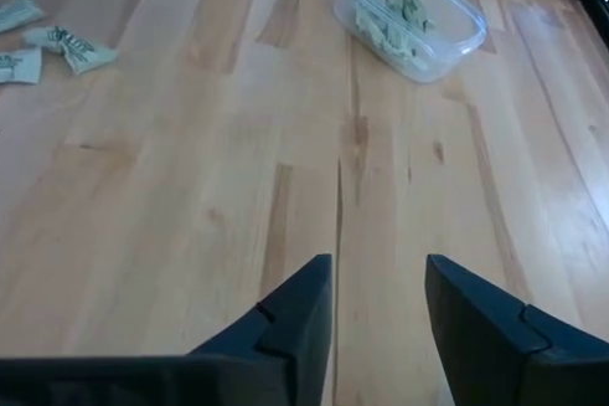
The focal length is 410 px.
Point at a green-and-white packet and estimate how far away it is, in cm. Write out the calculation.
Position in the image: (86, 55)
Edges: (26, 32), (102, 65)
Size in the image = sqrt((102 - 26)**2 + (65 - 32)**2) = 83 px
True size ~ 5.9 cm
Distance = focal length * true size / size in the image = 410 * 5.9 / 83 = 29.1 cm
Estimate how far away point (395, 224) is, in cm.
27.9
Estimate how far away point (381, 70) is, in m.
0.369
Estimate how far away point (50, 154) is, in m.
0.238
